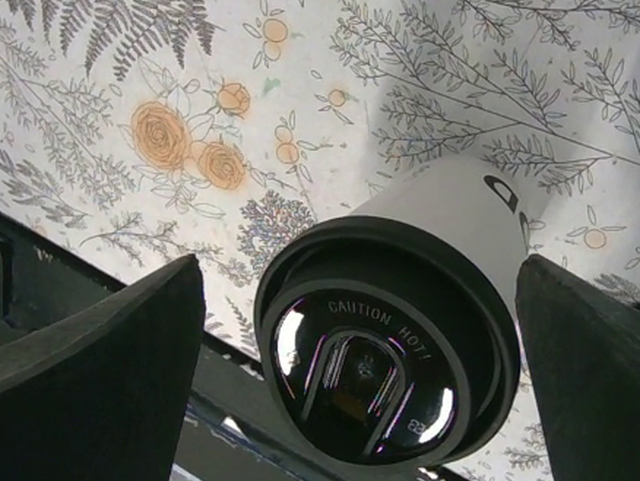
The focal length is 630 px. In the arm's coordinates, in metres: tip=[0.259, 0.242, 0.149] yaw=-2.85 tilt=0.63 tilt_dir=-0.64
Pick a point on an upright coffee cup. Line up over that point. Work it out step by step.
Upright coffee cup: at (395, 320)
Spot straight below the gripper: (494, 114)
Error right in the picture ≈ 0.001 m
Error up in the picture ≈ -0.029 m
Picture right, in the arm's axes = (cos(yaw), sin(yaw)) = (cos(-2.85), sin(-2.85)) = (-0.958, -0.287)
Picture up, in the arm's axes = (-sin(yaw), cos(yaw)) = (0.287, -0.958)
Move = error right * picture right + error up * picture up = 0.001 * (-0.958, -0.287) + (-0.029) * (0.287, -0.958) = (-0.009, 0.027) m
New position = tip + move = (0.259, 0.242) + (-0.009, 0.027) = (0.250, 0.269) m
Length of the move = sqrt((-0.009)^2 + 0.027^2) = 0.028 m
Lined up before the move (within 0.02 m)? 0.028 >= 0.02, so no
